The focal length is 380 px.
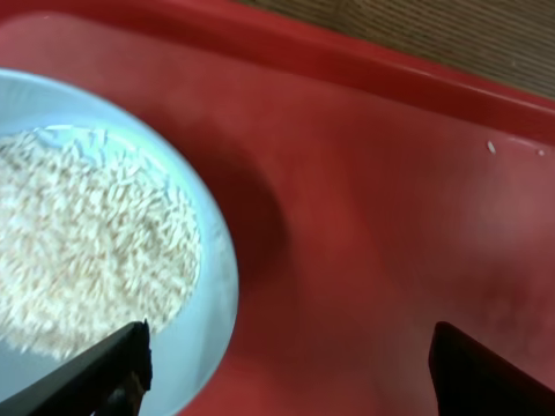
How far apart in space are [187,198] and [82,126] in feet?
0.142

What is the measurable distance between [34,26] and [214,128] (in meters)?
0.067

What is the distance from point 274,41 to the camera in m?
0.128

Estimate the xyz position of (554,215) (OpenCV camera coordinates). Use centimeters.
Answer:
(13.5, 0.4, 17.5)

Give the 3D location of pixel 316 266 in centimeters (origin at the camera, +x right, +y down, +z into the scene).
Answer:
(1.7, 2.6, 16.7)

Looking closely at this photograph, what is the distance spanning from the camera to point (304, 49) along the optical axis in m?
0.129

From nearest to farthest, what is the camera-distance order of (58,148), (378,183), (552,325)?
(58,148) → (378,183) → (552,325)

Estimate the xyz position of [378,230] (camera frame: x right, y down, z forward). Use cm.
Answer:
(4.5, 1.0, 16.6)

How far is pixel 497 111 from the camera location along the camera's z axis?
0.476ft

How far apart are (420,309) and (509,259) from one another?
51 millimetres

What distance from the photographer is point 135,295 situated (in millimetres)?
147

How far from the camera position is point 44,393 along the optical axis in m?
0.062

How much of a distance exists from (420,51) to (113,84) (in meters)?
0.118

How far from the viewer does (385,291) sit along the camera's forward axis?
0.176m

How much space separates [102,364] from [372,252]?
0.123m

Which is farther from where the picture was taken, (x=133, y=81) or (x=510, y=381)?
(x=133, y=81)

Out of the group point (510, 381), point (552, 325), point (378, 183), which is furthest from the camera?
point (552, 325)

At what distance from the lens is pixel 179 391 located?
0.413ft

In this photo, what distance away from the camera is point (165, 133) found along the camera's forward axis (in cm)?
14.3

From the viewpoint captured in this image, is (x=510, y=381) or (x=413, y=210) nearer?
(x=510, y=381)

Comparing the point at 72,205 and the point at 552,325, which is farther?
the point at 552,325

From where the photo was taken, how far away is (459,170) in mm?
162

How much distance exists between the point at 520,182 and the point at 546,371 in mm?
120
